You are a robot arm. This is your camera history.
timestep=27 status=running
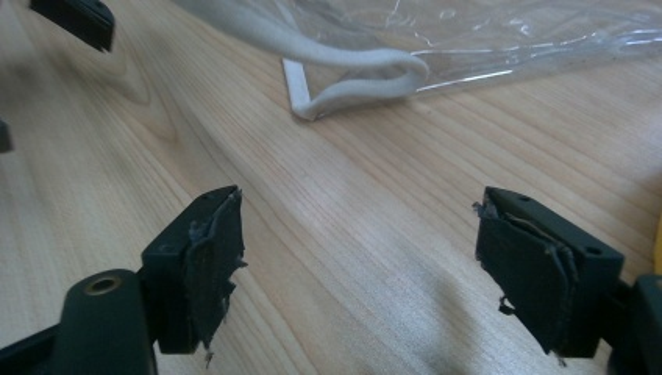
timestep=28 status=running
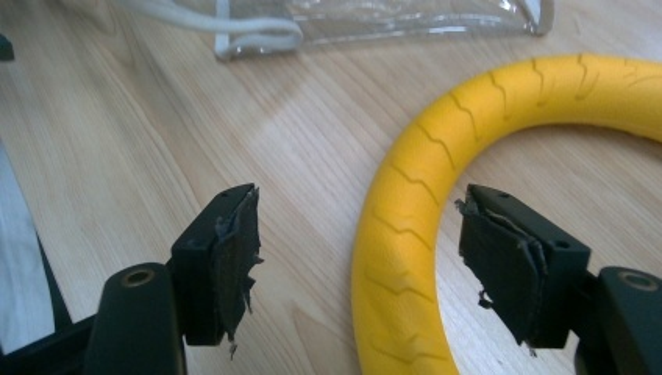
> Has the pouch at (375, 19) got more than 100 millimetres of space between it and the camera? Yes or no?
Yes
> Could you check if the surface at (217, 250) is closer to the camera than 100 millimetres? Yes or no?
Yes
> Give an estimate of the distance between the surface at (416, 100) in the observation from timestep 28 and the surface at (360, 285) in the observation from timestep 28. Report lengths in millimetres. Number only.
136
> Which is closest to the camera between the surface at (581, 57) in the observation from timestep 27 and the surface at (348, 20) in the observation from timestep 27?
surface at (581, 57) in the observation from timestep 27
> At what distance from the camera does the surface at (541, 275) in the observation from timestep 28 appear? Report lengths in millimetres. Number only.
68
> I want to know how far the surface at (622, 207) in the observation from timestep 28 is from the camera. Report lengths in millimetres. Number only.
198
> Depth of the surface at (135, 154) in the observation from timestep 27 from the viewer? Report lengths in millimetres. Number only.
176
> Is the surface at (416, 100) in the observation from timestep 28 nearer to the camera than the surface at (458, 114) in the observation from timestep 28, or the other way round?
surface at (458, 114) in the observation from timestep 28
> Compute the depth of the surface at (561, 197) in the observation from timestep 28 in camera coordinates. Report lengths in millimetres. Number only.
202
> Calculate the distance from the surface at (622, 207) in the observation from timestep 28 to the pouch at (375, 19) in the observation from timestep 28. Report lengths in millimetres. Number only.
206
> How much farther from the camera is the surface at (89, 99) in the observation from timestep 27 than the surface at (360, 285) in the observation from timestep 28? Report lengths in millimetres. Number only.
50
